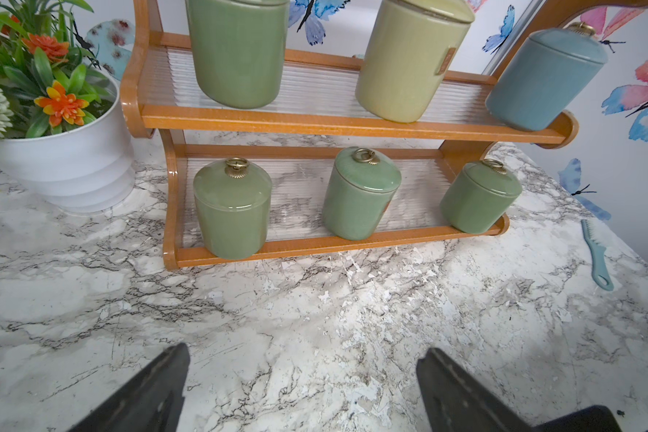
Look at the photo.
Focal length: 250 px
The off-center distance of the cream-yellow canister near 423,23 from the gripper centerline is 94 mm to the right.
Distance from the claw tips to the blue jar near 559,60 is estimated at 355 mm.
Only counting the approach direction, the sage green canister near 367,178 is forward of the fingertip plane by 192 mm.
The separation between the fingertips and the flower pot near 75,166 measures 275 mm.
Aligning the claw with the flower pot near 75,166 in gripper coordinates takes 216 mm to the left and 23 mm up.
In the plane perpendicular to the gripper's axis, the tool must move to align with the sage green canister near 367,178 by 72 mm to the right and 3 mm up.
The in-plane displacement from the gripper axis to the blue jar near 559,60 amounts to 256 mm to the right and 109 mm up.
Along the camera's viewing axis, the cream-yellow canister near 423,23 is 190 mm out.
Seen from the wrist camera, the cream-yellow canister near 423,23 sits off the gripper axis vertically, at 127 mm up.
